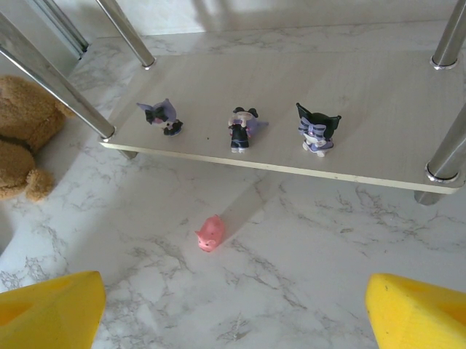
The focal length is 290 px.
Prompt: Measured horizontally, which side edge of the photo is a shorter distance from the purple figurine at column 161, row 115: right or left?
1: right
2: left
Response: 2

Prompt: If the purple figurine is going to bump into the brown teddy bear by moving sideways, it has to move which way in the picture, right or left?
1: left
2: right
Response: 1

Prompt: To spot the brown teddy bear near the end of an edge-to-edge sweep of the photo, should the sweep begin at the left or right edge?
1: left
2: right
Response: 2

